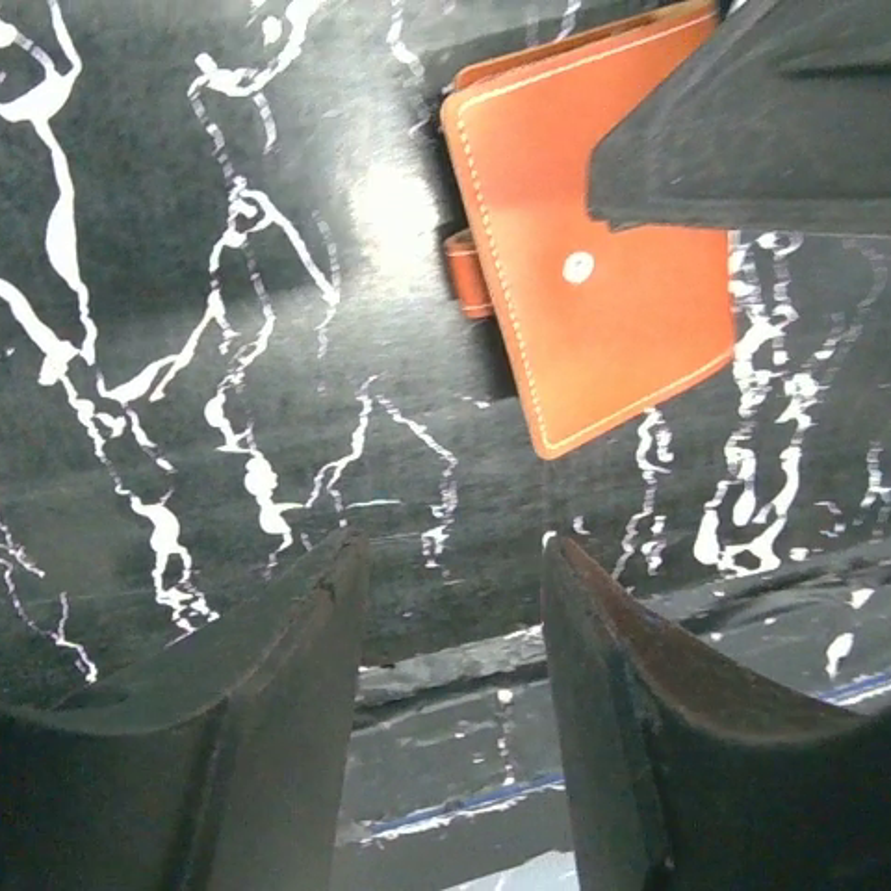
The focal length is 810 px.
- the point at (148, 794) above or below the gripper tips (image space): below
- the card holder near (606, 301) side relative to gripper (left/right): right
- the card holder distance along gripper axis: 98 millimetres
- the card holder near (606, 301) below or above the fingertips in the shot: above
